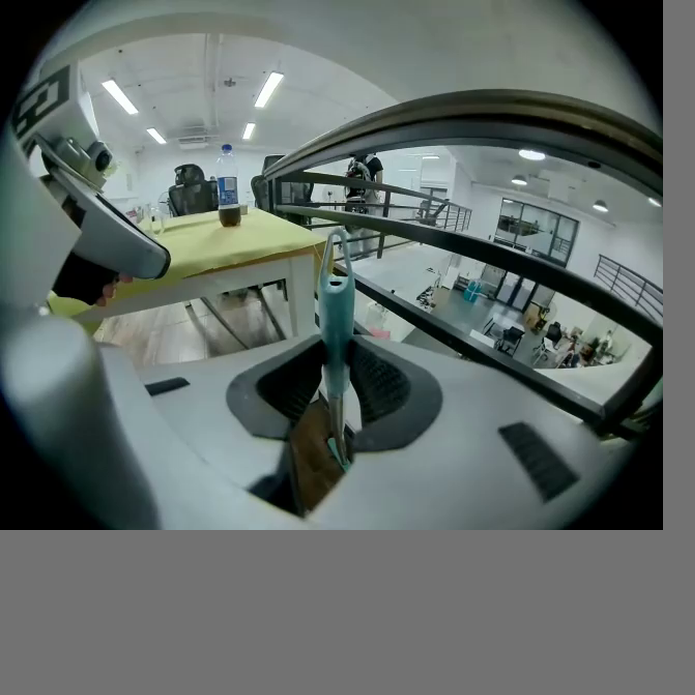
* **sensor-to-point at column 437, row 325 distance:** 262 millimetres
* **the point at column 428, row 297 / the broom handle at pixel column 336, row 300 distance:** 4614 millimetres
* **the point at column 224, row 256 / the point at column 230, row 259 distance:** 11 millimetres
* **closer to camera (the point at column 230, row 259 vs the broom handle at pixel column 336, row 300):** the broom handle at pixel column 336, row 300
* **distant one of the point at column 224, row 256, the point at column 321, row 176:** the point at column 321, row 176
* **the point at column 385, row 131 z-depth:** 242 millimetres
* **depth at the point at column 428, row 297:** 3837 millimetres
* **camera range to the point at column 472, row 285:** 4470 millimetres
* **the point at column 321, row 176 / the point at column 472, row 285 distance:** 6183 millimetres
